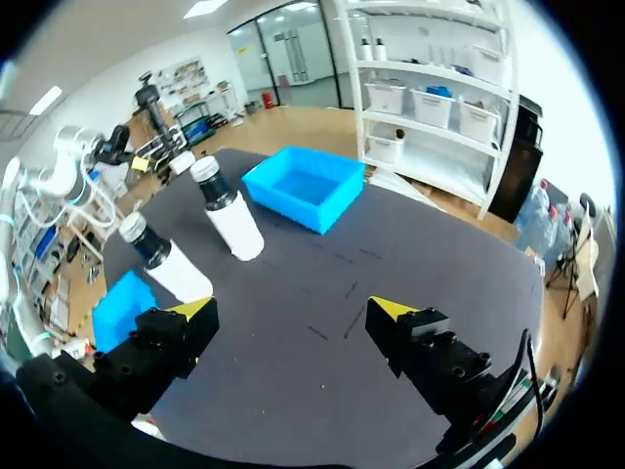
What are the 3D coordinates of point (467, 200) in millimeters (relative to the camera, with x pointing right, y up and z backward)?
(1257, 214, -1186)

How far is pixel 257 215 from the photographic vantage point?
47.2 cm

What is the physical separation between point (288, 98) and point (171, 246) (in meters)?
4.541

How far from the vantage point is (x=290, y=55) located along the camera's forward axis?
9.475 feet

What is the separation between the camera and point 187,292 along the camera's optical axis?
0.291 meters

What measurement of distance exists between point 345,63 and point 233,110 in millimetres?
2753

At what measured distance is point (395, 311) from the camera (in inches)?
3.27

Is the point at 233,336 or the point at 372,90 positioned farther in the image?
the point at 372,90

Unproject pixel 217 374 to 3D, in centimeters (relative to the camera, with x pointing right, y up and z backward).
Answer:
(-12.9, -22.4, -24.0)

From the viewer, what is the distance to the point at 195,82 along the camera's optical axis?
3.135 m

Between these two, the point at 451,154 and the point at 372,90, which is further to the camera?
the point at 451,154

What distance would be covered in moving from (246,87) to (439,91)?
15.337 feet

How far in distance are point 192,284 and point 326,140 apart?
8.080 feet

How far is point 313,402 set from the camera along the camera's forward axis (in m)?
0.201

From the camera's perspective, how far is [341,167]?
0.453 metres

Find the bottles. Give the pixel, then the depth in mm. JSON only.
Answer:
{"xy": [229, 209], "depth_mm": 297}

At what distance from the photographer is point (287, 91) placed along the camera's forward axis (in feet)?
12.039
